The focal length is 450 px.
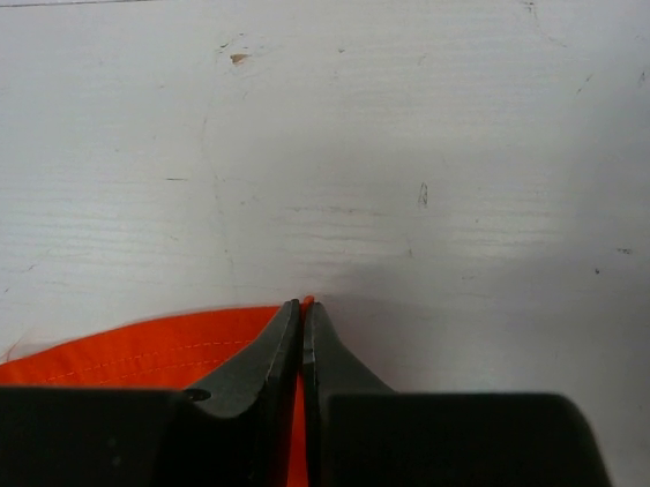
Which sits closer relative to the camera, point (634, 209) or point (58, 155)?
point (634, 209)

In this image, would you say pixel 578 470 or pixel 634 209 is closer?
pixel 578 470

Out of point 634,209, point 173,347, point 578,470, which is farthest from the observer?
point 173,347

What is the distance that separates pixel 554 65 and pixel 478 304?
0.078 meters

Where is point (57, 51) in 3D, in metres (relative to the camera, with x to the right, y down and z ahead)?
(-0.103, -0.074, 0.174)

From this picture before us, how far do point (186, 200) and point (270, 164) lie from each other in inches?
1.33

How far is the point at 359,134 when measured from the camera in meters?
0.152

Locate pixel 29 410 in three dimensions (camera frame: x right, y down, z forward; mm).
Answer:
(-21, 12, 32)

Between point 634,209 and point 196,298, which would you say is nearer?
point 634,209

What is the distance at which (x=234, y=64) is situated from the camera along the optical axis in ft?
0.526

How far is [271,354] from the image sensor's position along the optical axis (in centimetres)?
9.6

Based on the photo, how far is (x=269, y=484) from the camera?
0.062m

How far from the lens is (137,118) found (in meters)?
0.167

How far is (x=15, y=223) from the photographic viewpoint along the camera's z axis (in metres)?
0.177

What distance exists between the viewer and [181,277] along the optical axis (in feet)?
0.537

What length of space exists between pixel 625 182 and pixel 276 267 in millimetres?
113

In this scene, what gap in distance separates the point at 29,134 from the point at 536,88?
0.184 metres

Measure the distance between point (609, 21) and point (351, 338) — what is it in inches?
4.97

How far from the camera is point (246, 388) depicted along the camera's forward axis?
0.254ft

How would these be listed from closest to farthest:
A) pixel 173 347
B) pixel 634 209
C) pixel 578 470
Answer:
pixel 578 470 → pixel 634 209 → pixel 173 347

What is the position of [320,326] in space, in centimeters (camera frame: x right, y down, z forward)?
(-0.1, 2.2, 11.7)

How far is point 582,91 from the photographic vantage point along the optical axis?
0.140 meters
